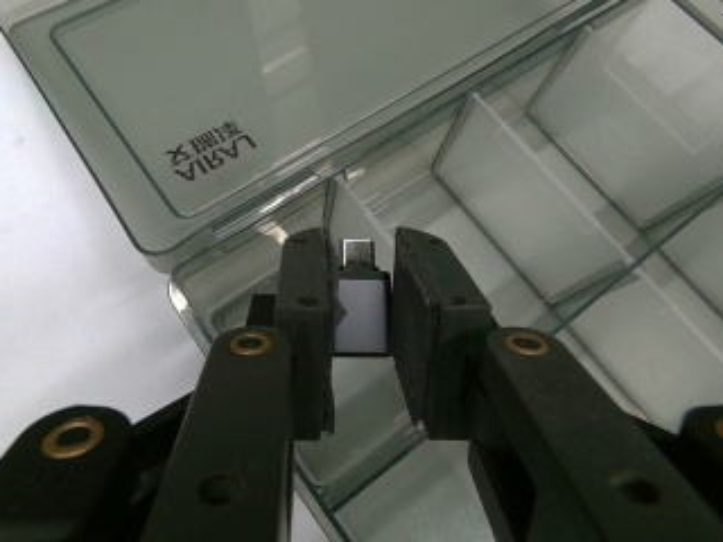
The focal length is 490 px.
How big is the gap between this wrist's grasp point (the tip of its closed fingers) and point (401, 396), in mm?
49

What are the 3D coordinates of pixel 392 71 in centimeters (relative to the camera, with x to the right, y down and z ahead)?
(1.2, -7.8, 19.1)

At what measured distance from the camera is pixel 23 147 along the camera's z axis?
159mm

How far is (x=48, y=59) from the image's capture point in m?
0.171

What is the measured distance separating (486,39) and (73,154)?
16.6 cm

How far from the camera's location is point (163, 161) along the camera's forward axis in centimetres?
14.7

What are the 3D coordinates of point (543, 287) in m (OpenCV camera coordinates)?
(0.059, 0.006, 0.164)

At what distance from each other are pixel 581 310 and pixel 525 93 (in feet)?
0.286

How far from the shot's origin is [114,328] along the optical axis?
0.144 metres

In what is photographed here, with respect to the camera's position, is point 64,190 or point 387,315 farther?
point 64,190

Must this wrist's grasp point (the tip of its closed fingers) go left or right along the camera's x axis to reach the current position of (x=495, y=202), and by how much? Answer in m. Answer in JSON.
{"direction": "right", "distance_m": 0.040}

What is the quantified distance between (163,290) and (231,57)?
9.5 cm

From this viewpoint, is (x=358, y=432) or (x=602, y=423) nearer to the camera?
(x=602, y=423)

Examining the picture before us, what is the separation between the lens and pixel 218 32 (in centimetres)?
18.7

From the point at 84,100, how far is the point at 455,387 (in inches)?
6.42

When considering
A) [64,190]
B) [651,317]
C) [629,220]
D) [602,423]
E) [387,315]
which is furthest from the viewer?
[629,220]

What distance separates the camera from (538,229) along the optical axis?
0.151 metres

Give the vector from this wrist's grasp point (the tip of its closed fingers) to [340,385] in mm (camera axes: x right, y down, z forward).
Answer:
(-9, 28, 36)

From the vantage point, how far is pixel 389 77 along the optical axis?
190 mm

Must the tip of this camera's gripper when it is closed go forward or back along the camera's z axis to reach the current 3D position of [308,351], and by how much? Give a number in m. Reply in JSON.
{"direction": "back", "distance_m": 0.035}

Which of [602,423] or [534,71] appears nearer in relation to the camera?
[602,423]

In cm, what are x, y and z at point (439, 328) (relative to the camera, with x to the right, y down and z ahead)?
(1.2, 0.9, 7.7)

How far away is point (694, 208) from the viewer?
0.149 m

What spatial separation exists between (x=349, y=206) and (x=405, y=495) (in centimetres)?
8.3

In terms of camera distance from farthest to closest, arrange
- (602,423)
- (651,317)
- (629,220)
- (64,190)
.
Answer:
1. (629,220)
2. (64,190)
3. (651,317)
4. (602,423)

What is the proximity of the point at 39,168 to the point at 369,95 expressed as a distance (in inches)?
4.71

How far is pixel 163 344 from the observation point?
14.5 centimetres
